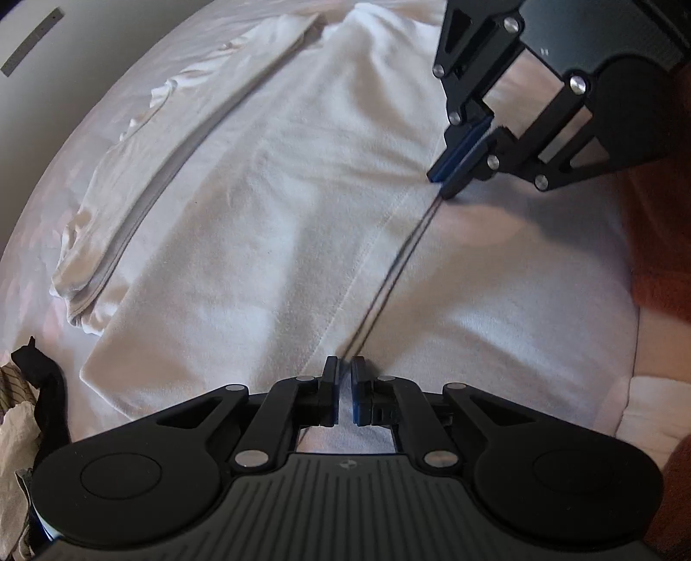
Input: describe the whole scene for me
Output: Two black grippers are working over a pale, soft surface that looks like a bed, with light cloth laid across it. Both grippers have their jaws at a cloth edge, and another folded light cloth lies toward the upper left. There's some brown and cream plush-looking material on the right, and a few dark and light fabrics at the lower left.
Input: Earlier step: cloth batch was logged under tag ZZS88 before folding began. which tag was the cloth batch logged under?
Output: Tag ZZS88
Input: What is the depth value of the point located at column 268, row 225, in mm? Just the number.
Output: 195
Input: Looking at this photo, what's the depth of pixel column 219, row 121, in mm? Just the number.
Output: 282
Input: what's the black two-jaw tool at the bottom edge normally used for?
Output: It's a gripper, used for grasping and moving objects.
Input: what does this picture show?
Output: Two black grippers handling a light-coloured cloth on a pale, soft surface.
